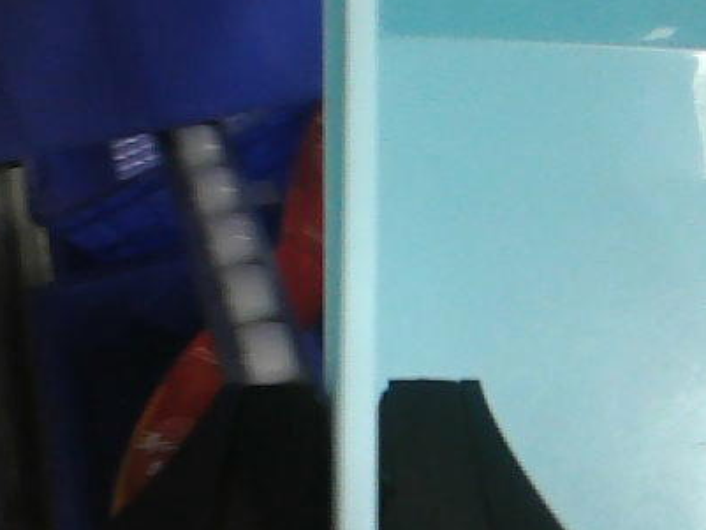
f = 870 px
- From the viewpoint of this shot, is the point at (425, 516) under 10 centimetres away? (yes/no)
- Yes.
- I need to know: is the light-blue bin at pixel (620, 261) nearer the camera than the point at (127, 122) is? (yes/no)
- Yes.
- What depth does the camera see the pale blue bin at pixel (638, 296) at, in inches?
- 8 inches.
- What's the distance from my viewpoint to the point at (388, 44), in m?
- 0.24 metres.
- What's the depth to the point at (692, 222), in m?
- 0.22 metres.
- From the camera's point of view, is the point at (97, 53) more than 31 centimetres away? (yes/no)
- Yes.
